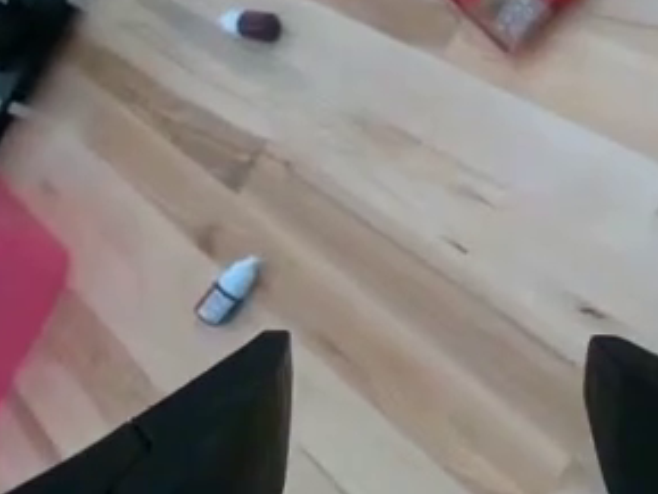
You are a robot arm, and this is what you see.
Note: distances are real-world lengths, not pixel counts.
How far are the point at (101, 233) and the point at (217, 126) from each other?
0.125 m

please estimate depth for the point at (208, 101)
0.519 m

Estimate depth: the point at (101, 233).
0.556 m

